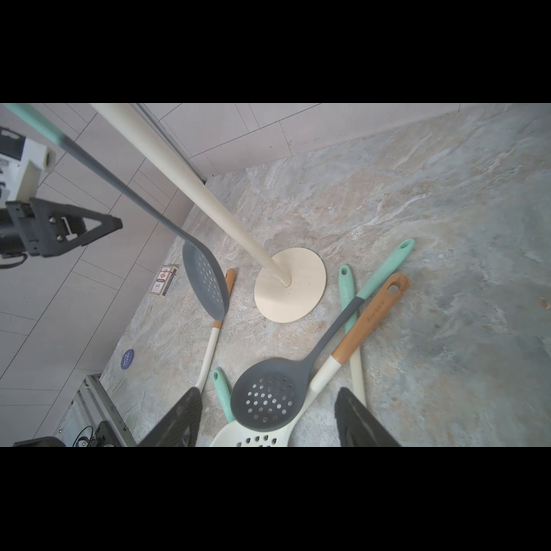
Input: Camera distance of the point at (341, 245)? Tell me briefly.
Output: 13.3 inches from the camera.
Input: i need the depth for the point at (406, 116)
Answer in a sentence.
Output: It's roughly 14.4 inches from the lens.
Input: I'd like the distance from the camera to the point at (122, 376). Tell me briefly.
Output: Roughly 20.1 inches.
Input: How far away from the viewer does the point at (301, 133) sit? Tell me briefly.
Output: About 18.1 inches.
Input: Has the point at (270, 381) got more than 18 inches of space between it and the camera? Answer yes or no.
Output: no
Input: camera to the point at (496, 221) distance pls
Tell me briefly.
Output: 9.5 inches.
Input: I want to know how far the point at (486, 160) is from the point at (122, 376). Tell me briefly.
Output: Best guess: 32.7 inches.
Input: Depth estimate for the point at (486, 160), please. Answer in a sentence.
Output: It's roughly 10.8 inches from the lens.
